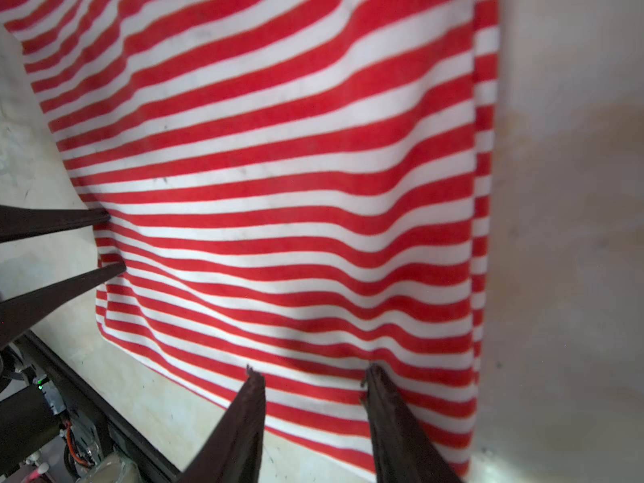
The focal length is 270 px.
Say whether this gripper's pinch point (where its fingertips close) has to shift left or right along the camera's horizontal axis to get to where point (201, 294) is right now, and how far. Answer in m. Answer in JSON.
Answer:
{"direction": "left", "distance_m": 0.055}

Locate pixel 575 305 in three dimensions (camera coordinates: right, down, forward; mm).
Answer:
(61, 14, 67)

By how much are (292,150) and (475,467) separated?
0.113m

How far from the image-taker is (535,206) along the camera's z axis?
0.065 meters

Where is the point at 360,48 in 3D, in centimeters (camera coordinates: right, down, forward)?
(0.9, -4.3, 6.3)

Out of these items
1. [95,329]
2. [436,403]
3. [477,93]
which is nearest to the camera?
[477,93]

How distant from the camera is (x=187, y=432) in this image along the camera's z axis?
0.192 meters

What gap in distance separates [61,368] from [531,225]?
438 millimetres

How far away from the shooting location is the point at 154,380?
0.195m

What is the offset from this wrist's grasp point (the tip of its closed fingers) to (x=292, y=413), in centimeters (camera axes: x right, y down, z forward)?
(-1.0, 2.4, 2.6)

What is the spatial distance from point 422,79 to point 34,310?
0.587 ft

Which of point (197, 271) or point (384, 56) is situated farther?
point (197, 271)

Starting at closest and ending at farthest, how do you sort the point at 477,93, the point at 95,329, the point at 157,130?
the point at 477,93, the point at 157,130, the point at 95,329

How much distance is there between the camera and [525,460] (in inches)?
3.30

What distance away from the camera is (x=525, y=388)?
78 millimetres

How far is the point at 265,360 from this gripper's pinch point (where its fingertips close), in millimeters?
36

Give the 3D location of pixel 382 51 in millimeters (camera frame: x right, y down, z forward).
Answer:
(14, -41, 61)

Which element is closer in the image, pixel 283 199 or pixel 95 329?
pixel 283 199

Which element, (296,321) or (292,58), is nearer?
(292,58)

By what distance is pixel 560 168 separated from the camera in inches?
2.41

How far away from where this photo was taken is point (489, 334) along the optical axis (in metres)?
0.079

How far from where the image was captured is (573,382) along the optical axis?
0.237 feet

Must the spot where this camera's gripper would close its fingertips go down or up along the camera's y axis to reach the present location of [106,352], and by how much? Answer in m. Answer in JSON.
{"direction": "down", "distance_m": 0.042}

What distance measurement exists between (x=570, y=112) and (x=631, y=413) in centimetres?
6.9

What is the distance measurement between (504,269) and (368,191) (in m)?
0.041

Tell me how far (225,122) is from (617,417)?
0.134 metres

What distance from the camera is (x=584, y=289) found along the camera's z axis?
0.066m
